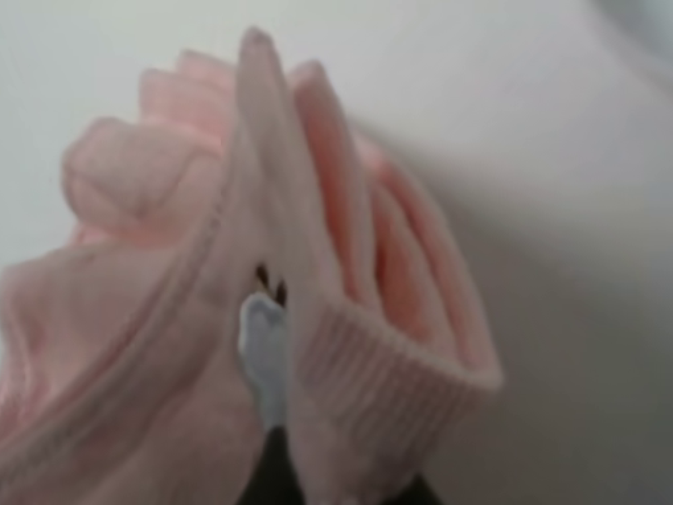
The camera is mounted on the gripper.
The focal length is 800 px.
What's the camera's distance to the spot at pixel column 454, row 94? Estimated at 171 millimetres.
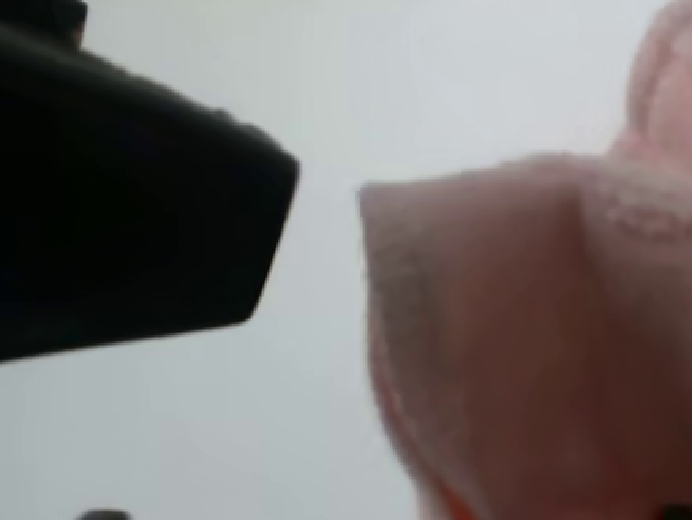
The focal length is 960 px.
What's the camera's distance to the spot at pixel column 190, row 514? Estimated at 281 millimetres.
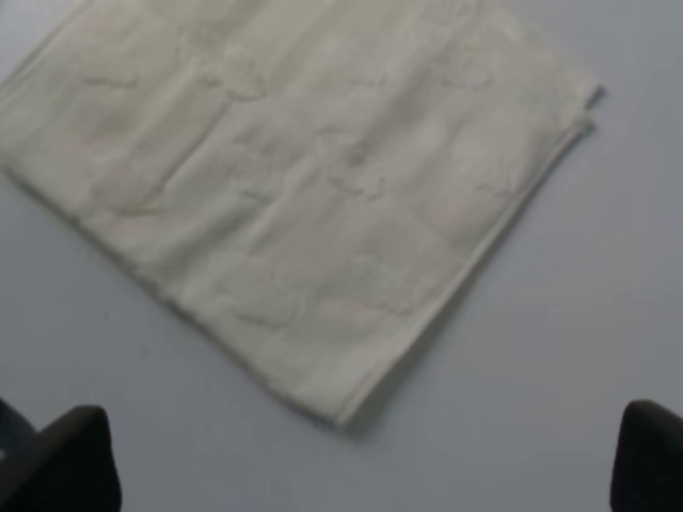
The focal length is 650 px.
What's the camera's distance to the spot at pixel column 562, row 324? Estimated at 344 millimetres.
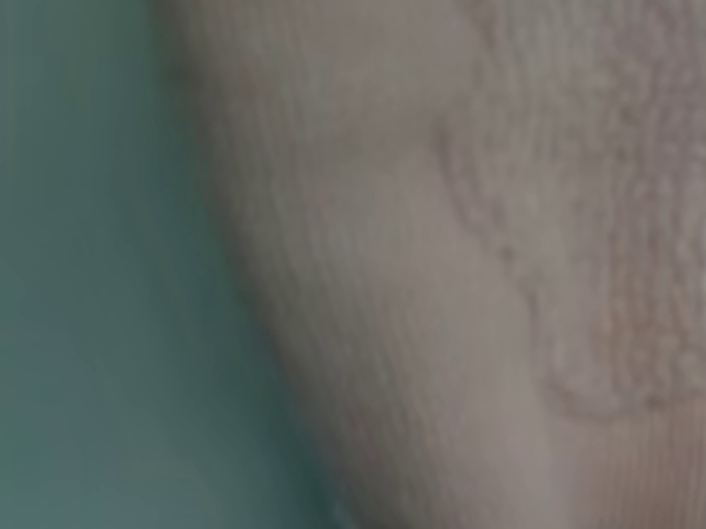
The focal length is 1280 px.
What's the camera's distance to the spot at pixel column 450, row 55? Estimated at 100 millimetres.
